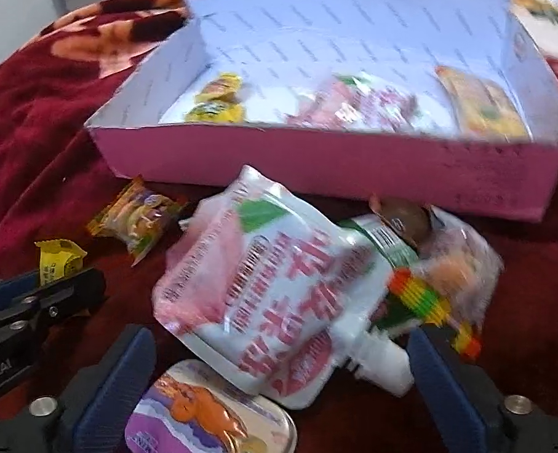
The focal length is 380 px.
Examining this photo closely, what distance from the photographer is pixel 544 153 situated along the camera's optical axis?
0.136 meters

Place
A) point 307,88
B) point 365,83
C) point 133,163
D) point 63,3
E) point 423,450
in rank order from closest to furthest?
1. point 423,450
2. point 365,83
3. point 133,163
4. point 307,88
5. point 63,3

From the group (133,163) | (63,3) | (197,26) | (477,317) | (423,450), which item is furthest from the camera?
(63,3)

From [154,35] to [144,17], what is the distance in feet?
0.110

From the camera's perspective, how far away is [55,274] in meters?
0.171

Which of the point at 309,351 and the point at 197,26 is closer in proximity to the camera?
the point at 309,351

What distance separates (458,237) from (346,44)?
218 mm

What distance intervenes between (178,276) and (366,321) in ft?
0.235

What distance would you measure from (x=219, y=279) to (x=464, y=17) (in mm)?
262

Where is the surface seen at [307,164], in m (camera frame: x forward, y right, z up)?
(0.185, 0.014, 0.031)

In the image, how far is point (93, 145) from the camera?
280 millimetres

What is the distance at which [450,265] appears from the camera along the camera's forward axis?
0.138 m

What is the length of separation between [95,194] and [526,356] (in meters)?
0.277

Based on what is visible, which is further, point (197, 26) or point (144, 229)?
point (197, 26)

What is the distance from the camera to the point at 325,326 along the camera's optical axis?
0.129m

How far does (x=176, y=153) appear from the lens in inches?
8.27

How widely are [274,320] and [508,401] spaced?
8.0 cm

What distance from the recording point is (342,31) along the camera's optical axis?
28.3 cm

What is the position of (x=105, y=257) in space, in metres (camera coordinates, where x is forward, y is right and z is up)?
(0.209, -0.103, -0.019)

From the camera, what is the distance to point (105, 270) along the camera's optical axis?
0.202 metres

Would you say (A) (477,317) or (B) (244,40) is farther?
(B) (244,40)

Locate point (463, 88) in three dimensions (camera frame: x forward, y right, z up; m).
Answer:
(0.207, 0.116, 0.087)

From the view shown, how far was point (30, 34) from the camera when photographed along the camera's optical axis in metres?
1.185
